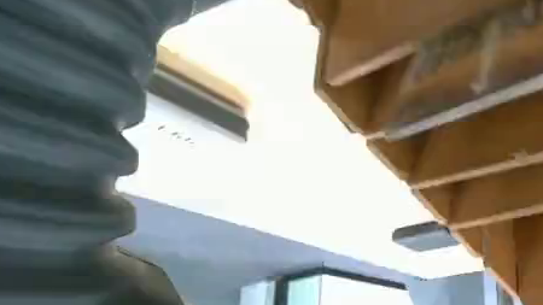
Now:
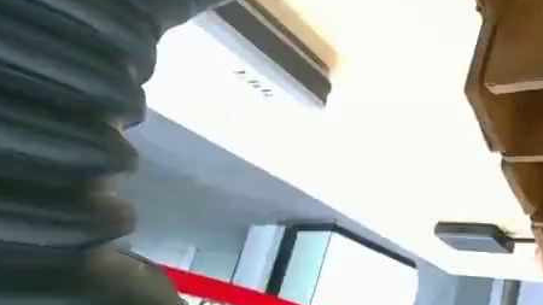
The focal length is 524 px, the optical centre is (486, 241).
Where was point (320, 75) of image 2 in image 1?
[235, 115]
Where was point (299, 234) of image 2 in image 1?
[291, 283]
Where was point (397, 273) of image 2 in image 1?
[390, 297]
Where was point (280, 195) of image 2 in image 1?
[262, 253]
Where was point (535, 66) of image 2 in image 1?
[357, 57]
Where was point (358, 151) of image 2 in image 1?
[297, 178]
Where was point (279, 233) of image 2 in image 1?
[270, 288]
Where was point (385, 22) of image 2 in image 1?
[275, 54]
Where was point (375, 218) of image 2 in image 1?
[337, 240]
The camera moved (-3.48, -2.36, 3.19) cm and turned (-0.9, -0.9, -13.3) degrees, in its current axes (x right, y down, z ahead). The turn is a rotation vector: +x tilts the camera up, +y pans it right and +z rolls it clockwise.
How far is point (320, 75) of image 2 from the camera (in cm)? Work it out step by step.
Match in image 1: (235, 115)
Lens distortion: small
Corrected for the turn = (235, 115) rotated by (0.9, 0.9, 13.3) degrees = (280, 54)
Disparity in x = 280 − 320 = -40 px
Pixels from centre = 280 − 486 = -206 px
Depth = (focal length × move right − pixels from centre × move ahead) ÷ disparity = (524 × (-3.48) − (-206) × 3.19) ÷ (-40) = (-1823.52 − (-657.14)) ÷ (-40) = -1166.38 ÷ (-40) = 29.2 cm
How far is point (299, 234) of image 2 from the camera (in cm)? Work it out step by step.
Match in image 1: (291, 283)
Lens distortion: small
Corrected for the turn = (291, 283) rotated by (0.9, 0.9, 13.3) degrees = (297, 230)
Disparity in y = 230 − 234 = -4 px, too small to triangulate
Depth ≈ 337.6 cm
